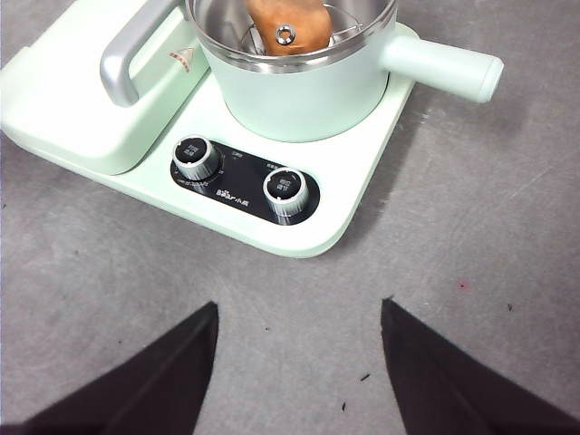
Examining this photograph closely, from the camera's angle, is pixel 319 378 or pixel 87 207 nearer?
pixel 319 378

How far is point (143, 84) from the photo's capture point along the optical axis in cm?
34.5

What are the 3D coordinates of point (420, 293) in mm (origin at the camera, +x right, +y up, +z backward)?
(101, -63, -334)

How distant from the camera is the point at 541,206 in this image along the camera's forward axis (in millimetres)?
354

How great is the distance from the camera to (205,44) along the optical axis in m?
0.295

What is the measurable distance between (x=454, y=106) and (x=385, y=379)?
0.892ft

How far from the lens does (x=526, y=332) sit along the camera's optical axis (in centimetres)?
31.0

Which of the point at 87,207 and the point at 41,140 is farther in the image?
the point at 87,207

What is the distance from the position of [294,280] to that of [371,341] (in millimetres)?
80

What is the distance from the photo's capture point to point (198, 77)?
0.389 meters

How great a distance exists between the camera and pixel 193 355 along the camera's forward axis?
0.327ft

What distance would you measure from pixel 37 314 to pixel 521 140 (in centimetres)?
47.0

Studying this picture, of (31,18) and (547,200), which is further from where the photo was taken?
(31,18)

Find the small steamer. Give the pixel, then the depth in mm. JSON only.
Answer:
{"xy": [308, 91], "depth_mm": 294}

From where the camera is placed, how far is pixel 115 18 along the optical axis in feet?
1.316

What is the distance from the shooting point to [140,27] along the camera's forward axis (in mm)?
327

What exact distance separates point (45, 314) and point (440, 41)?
1.588ft

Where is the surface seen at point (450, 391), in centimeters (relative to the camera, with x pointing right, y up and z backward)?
(2.8, -3.2, -7.5)

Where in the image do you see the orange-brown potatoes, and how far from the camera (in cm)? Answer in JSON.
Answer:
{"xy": [285, 22], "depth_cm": 30.2}
